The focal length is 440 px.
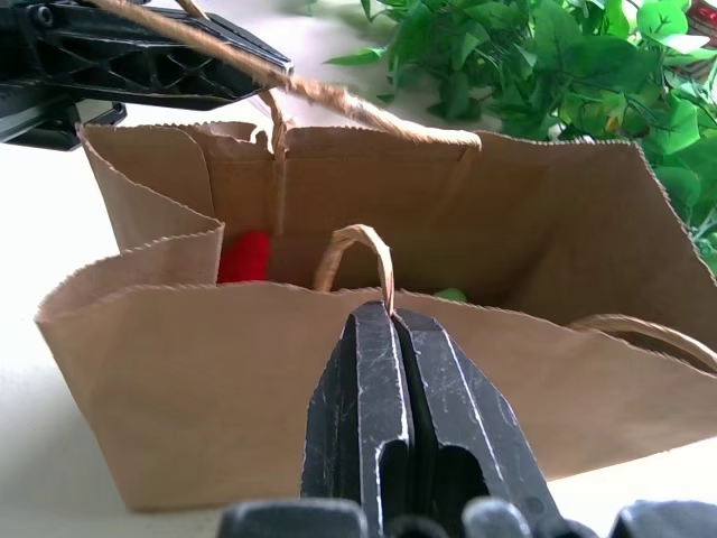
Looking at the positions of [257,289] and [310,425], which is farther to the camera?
[257,289]

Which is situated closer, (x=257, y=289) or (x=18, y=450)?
(x=257, y=289)

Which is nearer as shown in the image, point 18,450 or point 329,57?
point 18,450

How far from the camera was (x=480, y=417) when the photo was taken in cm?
6.2

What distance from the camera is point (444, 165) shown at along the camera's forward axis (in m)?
0.203

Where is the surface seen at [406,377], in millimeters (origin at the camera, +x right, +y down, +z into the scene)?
(8, 17, 70)

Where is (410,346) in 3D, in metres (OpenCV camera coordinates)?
(0.010, 0.013, 0.074)

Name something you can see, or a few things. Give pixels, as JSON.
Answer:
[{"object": "light-green toy", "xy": [450, 294]}, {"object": "red plush toy", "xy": [244, 256]}]

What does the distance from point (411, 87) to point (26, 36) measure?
1.388ft

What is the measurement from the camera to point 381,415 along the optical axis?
60 millimetres

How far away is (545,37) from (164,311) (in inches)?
17.61

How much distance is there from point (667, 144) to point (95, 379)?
0.451 meters

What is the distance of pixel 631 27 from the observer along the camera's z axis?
0.410 m

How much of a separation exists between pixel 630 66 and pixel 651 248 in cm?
26.4

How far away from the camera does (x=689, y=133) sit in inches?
14.44

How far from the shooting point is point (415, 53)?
476mm

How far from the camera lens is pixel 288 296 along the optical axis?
0.343 ft

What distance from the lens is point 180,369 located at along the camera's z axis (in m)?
0.118
